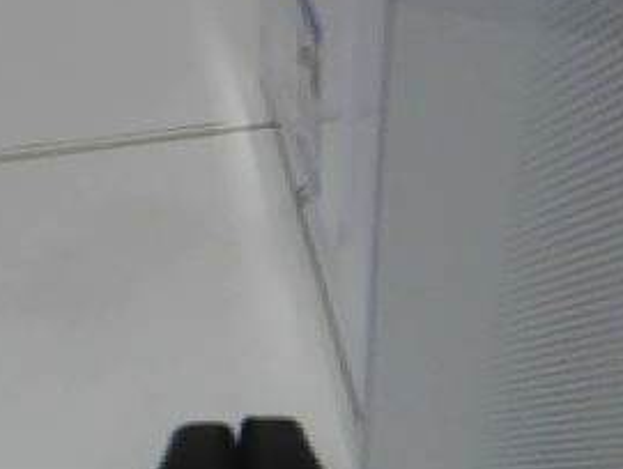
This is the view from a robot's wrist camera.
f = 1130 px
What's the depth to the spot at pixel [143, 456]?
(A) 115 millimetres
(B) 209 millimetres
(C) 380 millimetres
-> C
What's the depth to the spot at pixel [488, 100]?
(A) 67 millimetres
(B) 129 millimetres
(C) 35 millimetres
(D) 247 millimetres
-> D
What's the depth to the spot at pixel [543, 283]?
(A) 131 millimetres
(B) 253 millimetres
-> B
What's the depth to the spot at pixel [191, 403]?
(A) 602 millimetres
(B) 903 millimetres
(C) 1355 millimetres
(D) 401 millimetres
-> D
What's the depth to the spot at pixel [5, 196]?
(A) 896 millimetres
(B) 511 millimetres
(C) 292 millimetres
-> B
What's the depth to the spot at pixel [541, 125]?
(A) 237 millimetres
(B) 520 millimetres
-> A
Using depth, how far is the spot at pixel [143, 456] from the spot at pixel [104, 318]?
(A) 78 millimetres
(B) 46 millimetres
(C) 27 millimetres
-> A
